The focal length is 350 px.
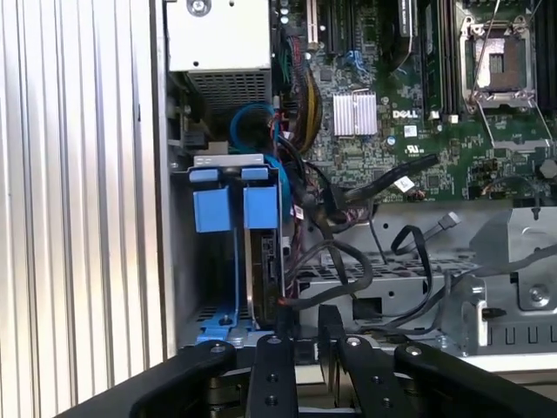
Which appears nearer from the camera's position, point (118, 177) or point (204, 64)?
point (204, 64)

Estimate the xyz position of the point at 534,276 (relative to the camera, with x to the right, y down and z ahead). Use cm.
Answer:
(20.9, 5.2, 27.8)

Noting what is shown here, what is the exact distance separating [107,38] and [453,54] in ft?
1.21

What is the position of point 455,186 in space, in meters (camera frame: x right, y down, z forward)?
(0.186, -0.028, 0.360)

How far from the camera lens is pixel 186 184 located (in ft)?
0.77

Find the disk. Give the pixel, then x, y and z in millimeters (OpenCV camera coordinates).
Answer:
(262, 254), at (-11, 27, 224)

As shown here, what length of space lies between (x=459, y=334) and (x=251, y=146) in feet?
0.70

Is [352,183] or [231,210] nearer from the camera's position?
[231,210]

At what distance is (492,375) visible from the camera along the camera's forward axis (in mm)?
90

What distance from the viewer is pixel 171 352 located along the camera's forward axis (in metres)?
0.20

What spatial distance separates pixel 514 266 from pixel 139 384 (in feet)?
0.84

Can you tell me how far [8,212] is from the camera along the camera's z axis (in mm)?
369

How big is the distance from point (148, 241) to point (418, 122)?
0.31 metres

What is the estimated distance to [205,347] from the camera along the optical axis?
0.358 ft

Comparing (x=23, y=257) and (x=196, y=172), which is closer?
(x=196, y=172)

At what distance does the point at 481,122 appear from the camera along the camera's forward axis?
0.35m

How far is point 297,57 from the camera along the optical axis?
0.28m

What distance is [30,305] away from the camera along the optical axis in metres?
0.37
